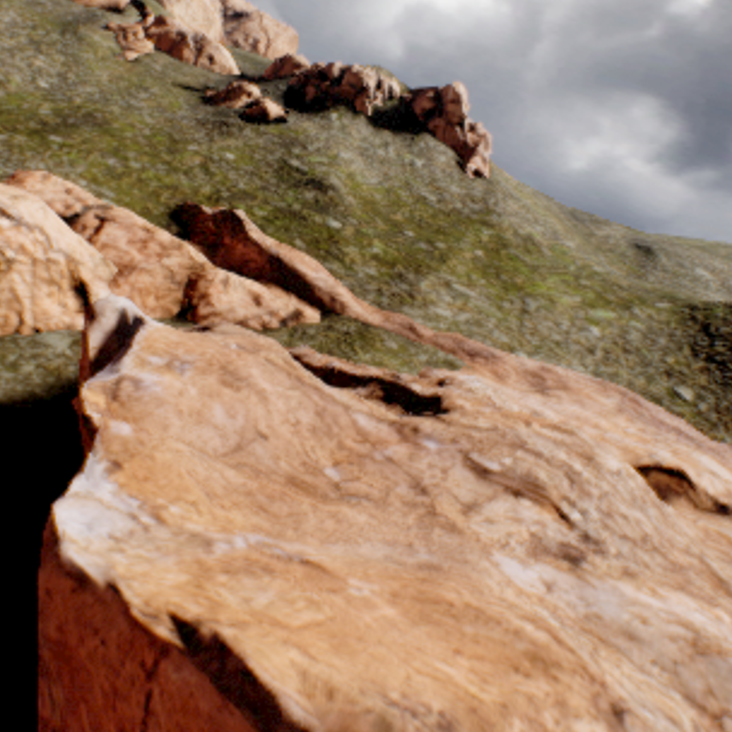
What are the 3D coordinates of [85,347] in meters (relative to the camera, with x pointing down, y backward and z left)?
(-0.76, -26.71, 9.68)

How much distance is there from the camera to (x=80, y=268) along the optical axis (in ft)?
127

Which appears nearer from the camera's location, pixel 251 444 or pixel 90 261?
pixel 251 444

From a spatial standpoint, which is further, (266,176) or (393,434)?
(266,176)

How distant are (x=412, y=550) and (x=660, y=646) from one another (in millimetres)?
5710

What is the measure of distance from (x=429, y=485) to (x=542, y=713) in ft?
33.6

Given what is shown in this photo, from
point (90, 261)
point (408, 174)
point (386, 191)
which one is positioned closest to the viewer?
point (90, 261)

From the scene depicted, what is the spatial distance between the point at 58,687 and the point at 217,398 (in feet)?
36.0

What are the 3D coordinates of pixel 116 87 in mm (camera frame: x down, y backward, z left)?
(-28573, -74794, 25595)

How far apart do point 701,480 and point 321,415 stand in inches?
695

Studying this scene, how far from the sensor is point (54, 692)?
45.9 feet

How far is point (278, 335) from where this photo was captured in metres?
41.2

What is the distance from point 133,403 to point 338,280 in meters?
28.4

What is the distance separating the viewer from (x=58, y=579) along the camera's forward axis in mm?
13881

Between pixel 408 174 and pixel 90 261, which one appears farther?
pixel 408 174

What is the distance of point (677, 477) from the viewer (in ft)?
107

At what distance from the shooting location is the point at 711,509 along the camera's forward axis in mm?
33040

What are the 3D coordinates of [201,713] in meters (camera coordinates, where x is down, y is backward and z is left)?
(4.48, -11.21, 2.20)

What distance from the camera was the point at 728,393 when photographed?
48693 millimetres

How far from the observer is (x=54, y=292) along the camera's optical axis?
121ft

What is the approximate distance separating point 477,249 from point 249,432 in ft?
140

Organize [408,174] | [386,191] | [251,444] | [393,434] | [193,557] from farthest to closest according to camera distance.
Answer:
1. [408,174]
2. [386,191]
3. [393,434]
4. [251,444]
5. [193,557]

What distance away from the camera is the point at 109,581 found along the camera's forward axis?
43.6 ft
